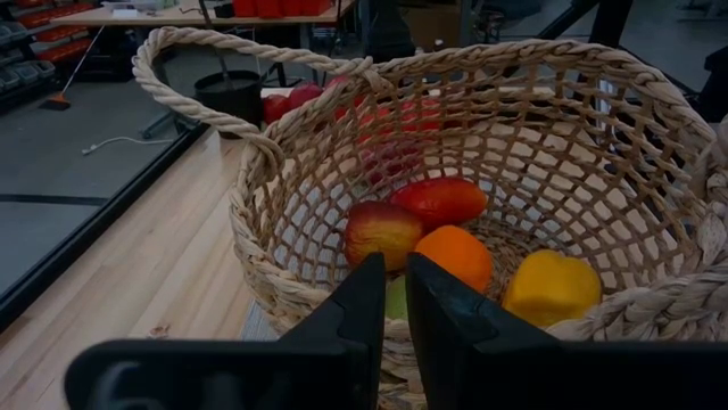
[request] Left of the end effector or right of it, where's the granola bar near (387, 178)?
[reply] no granola bar visible
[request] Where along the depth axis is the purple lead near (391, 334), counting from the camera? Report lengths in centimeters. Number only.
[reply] not visible
